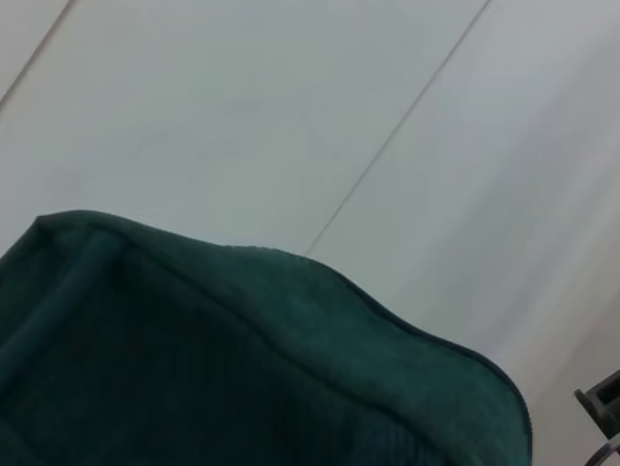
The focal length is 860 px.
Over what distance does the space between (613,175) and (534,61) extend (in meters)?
0.439

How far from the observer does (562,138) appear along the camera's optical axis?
1.062m

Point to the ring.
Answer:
(609, 459)

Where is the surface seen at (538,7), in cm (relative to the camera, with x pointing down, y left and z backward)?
(-21.3, -21.4, -84.1)

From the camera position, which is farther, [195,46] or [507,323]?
[507,323]

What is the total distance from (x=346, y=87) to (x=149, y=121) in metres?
0.194

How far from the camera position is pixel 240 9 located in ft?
1.824

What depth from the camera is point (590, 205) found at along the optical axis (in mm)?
1273

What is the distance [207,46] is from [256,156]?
0.387ft

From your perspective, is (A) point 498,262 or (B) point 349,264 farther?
(A) point 498,262

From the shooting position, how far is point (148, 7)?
50.1cm

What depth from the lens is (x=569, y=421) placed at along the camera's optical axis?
5.518ft

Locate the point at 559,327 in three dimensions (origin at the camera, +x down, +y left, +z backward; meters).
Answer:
(0.161, -0.424, -1.520)

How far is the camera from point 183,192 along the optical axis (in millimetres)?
611

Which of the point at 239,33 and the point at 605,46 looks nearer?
the point at 239,33

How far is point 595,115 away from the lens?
1.097 meters

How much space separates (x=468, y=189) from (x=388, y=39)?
30.2cm

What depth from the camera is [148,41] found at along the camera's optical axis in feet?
1.686
